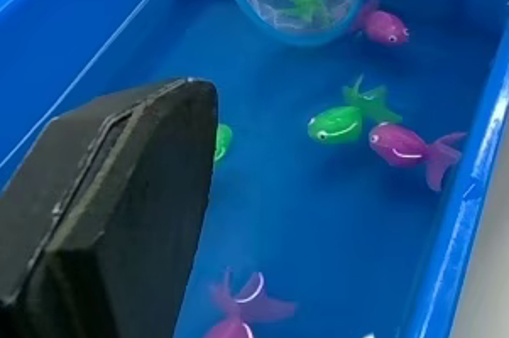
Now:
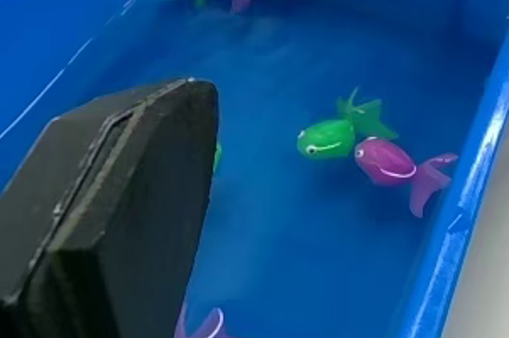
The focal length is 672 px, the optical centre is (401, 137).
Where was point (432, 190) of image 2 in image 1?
[446, 165]
